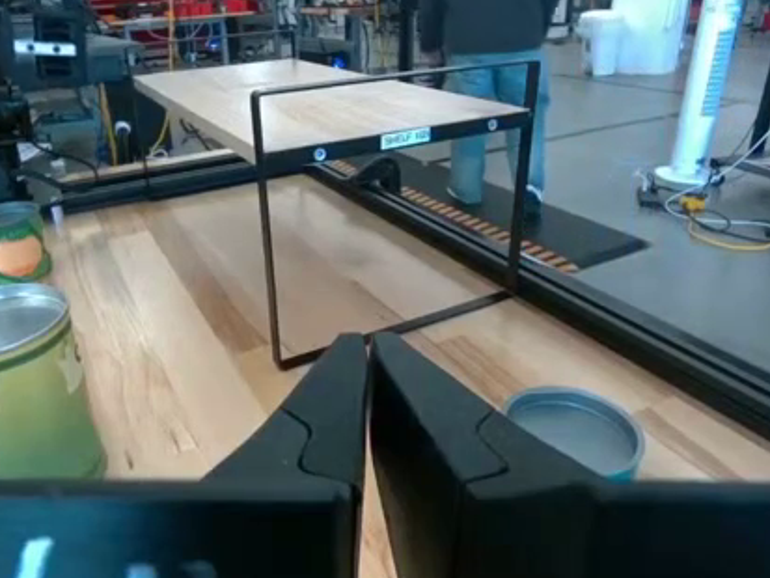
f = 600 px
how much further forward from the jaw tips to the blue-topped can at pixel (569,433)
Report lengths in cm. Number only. 15.9
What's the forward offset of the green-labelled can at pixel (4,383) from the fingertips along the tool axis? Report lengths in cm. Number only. 13.2
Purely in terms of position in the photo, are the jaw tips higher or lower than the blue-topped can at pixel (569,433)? Higher
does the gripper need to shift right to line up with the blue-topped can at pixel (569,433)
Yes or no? Yes
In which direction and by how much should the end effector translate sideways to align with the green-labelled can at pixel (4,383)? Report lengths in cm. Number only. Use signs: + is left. +14.7
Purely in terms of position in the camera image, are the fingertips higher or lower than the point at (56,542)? Higher
